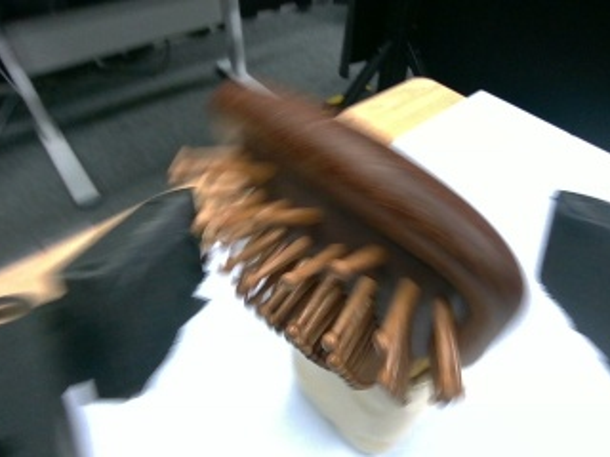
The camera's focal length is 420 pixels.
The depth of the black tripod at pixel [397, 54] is 136cm.
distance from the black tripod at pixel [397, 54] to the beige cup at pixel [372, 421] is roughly 135cm
